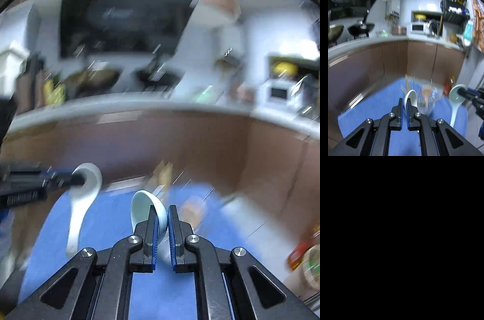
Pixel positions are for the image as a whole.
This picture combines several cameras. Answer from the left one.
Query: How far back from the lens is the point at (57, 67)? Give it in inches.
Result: 30
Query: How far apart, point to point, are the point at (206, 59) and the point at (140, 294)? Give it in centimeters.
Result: 168
